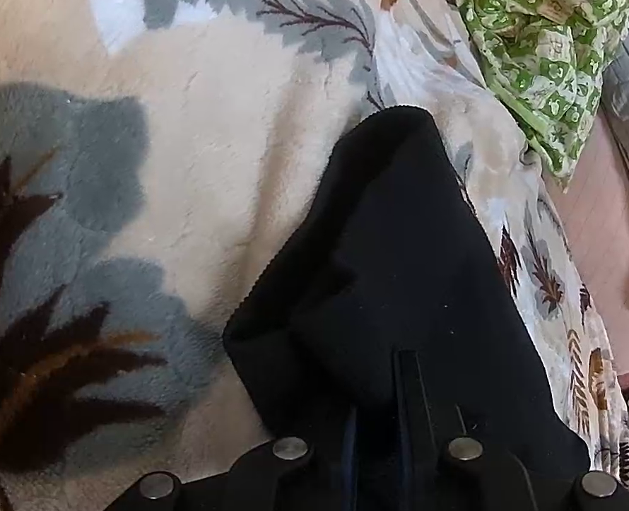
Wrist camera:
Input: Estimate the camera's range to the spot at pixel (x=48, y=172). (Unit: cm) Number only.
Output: 7.8
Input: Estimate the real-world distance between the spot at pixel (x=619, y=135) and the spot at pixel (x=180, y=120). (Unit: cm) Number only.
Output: 71.0
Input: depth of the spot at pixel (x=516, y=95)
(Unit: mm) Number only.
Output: 428
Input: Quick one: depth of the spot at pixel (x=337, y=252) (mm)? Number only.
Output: 115
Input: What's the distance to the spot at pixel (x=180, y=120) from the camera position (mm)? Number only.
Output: 105
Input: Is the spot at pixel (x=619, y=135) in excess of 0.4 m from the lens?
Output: yes
